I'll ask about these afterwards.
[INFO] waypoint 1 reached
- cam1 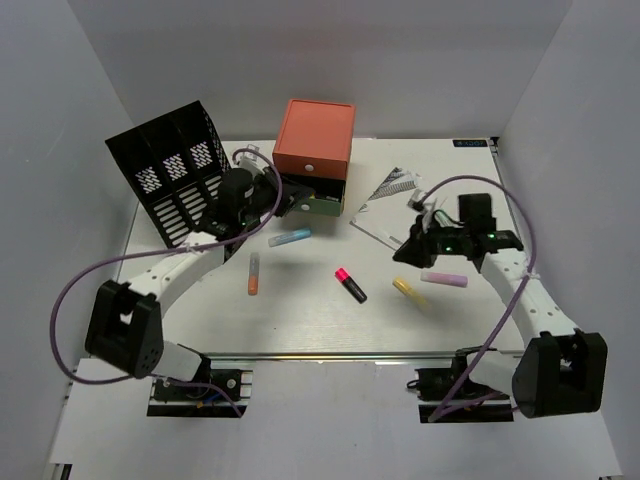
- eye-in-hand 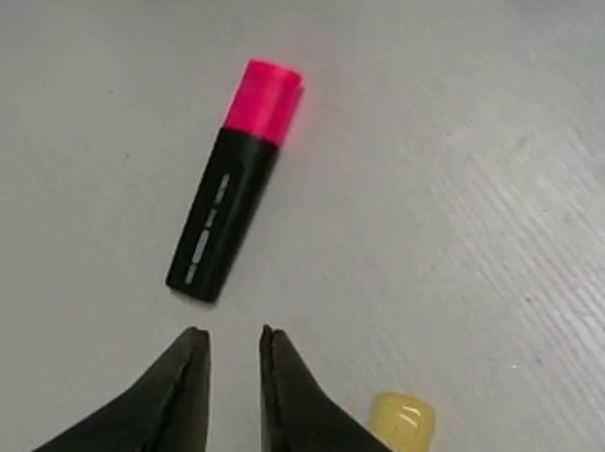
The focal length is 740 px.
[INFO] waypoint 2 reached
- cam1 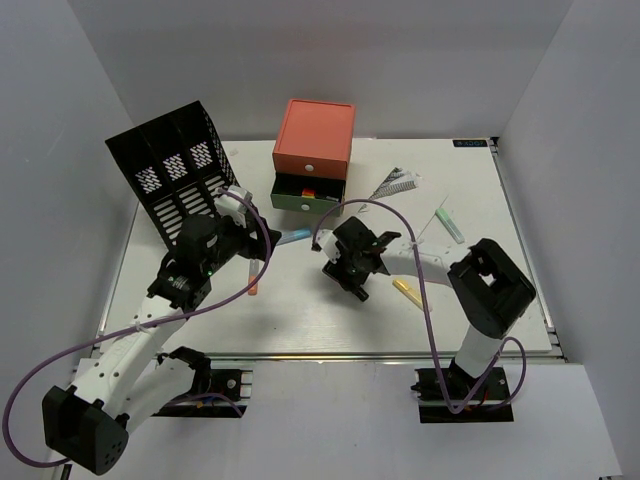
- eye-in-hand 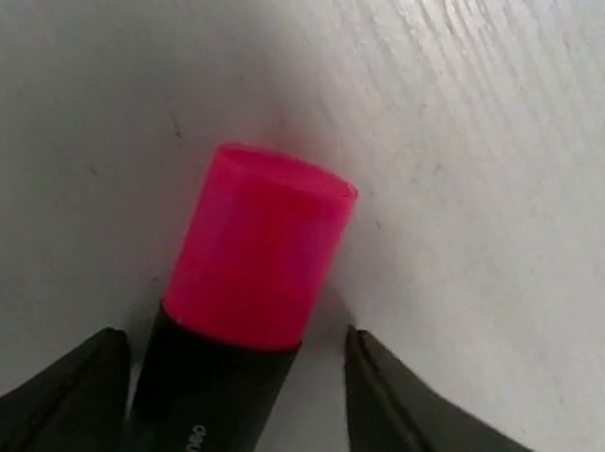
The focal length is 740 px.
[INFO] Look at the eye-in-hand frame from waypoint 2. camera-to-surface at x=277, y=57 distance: 128 mm
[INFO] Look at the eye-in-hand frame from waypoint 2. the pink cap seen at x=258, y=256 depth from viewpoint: 122 mm
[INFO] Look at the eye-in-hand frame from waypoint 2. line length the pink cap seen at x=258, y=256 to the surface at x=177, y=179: 24 mm
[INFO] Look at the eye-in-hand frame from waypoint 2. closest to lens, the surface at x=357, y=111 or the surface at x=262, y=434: the surface at x=357, y=111
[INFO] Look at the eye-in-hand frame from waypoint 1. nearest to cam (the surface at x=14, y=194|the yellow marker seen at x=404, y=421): the yellow marker seen at x=404, y=421
